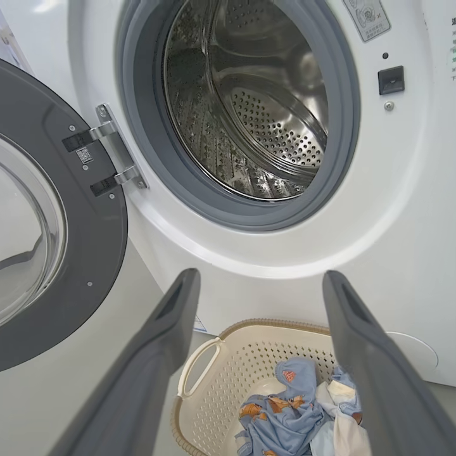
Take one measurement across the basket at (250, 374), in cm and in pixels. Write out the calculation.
True size: about 24.6 cm
Endpoints: (173, 436), (312, 325)
Apparent size = sqrt((312 - 173)^2 + (436 - 325)^2) = 178 px
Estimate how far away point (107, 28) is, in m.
0.38
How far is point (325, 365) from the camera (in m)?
0.50
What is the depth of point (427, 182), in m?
0.30
